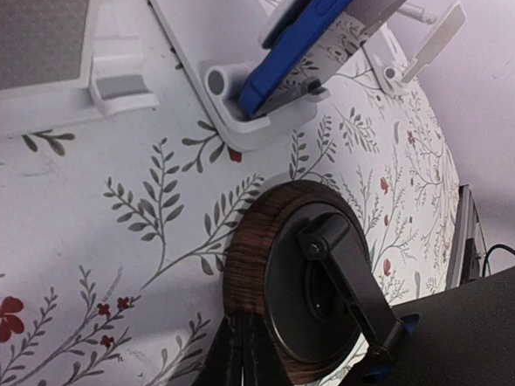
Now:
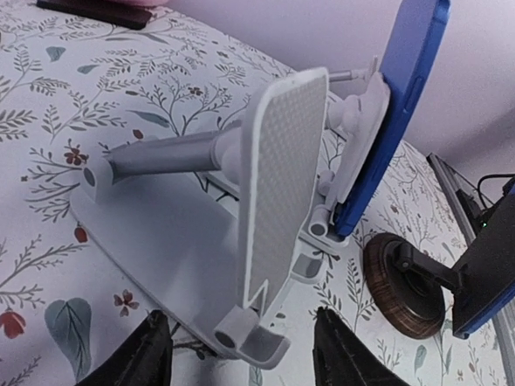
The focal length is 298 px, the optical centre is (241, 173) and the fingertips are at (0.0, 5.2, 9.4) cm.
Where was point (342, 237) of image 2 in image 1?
[247, 117]
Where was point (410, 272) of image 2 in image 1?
[319, 267]
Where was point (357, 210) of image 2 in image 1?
[275, 70]
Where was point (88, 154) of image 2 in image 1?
out of view
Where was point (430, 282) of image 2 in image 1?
[342, 305]
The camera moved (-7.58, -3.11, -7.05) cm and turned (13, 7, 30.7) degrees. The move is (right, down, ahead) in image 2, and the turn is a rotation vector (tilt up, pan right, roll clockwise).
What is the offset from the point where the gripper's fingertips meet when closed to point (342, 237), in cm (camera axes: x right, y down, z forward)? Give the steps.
In image 1: (247, 117)
Lens distortion: small
Corrected for the turn = (247, 117) rotated by (-13, -7, -30.7) degrees = (201, 196)
Disparity in x = 201 − 342 = -141 px
Pixels from centre = 201 − 241 = -40 px
Depth = (focal length × move right − pixels from centre × move ahead) ÷ disparity = (298 × (-7.58) − (-40) × (-7.05)) ÷ (-141) = (-2258.84 − 282) ÷ (-141) = -2540.84 ÷ (-141) = 18.0 cm
Right of the camera ≈ 6.5 cm
Down from the camera ≈ 4.1 cm
Offset = (right, down, depth) − fingertips = (6.5, 4.1, 18.0) − (0.0, 5.2, 9.4) = (6.5, -1.1, 8.6) cm
Would closing now pinch that exact spot? no
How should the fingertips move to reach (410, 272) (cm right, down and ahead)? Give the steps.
In image 1: (319, 267)
Lens distortion: too large to triangulate
Depth by eye ≈ 18.6 cm
Right of the camera ≈ 12.4 cm
Down from the camera ≈ 7.2 cm
Offset = (right, down, depth) − fingertips = (12.4, 7.2, 18.6) − (0.0, 5.2, 9.4) = (12.4, 2.0, 9.2) cm
Would closing now pinch that exact spot? no
